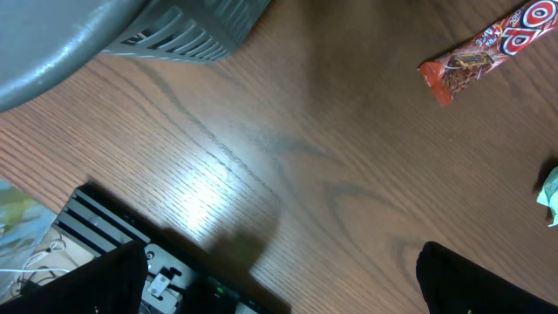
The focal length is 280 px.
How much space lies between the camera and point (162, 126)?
12.95 inches

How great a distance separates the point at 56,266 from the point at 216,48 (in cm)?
35.8

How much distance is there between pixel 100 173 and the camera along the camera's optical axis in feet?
1.113

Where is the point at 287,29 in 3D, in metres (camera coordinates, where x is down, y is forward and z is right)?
(-0.141, 0.309, 0.006)

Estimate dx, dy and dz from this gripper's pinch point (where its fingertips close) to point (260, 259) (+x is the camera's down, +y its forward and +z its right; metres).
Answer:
(0.094, 0.261, -0.026)

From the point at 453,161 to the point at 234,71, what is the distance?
0.277 m

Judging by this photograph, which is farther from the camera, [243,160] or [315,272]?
[315,272]

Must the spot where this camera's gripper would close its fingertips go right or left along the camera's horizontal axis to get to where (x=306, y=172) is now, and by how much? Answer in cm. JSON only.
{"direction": "right", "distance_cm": 3.0}

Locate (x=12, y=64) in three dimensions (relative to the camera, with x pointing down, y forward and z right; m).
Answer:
(-0.026, 0.078, -0.075)

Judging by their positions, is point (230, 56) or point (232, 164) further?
point (232, 164)

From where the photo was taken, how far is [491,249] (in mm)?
350

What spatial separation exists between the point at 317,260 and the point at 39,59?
0.338 meters

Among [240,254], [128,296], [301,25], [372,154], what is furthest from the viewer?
[240,254]

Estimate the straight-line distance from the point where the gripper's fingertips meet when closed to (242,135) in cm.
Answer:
24.6

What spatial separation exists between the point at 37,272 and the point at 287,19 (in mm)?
442

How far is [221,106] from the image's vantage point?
32.4cm

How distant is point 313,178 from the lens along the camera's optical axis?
33.7cm

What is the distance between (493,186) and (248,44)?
1.093 feet

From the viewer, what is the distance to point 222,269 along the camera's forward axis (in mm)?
359

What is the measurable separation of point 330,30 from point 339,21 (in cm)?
1.4

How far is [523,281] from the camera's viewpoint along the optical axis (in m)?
0.357

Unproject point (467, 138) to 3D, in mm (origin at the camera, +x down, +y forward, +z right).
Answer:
(-23, 328, 217)

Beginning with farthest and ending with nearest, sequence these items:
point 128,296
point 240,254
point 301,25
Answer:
point 240,254
point 301,25
point 128,296

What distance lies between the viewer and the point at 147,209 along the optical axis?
34.7 centimetres

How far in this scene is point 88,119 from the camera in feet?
1.078

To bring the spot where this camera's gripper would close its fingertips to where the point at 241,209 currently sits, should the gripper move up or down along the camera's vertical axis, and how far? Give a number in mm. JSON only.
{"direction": "down", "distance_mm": 30}
